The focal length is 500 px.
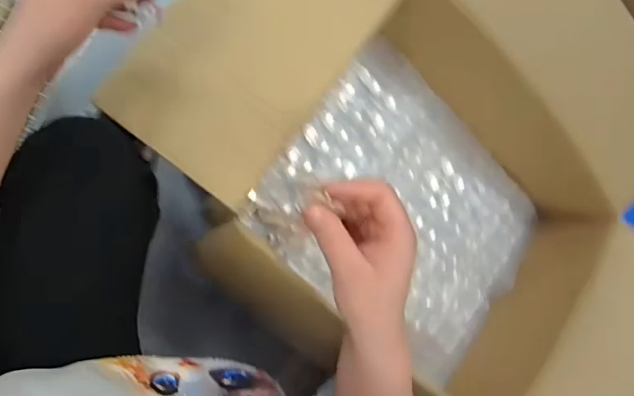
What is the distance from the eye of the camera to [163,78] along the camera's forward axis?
16.32 inches

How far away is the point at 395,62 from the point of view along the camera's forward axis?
646 mm

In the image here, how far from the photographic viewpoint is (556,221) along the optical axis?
69.6 centimetres

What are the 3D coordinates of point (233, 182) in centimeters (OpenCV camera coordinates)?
(-7.0, -1.3, 41.9)

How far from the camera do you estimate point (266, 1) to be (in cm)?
43.8

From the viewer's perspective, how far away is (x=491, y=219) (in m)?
0.702

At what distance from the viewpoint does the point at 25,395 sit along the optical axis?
0.766 feet

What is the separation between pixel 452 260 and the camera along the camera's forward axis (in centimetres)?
67.7

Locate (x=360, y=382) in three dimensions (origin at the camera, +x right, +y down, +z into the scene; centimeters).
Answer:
(3.6, 13.5, 35.6)

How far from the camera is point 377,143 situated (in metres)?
0.628

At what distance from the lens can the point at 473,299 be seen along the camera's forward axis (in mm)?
691
